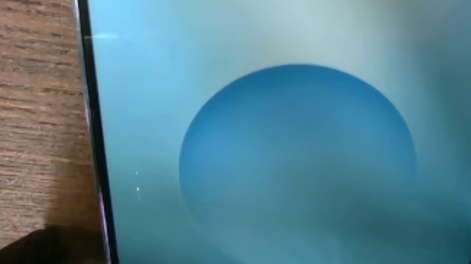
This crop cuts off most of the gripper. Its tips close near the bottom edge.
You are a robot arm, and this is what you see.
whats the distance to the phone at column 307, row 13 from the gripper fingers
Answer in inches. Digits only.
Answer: 2.1
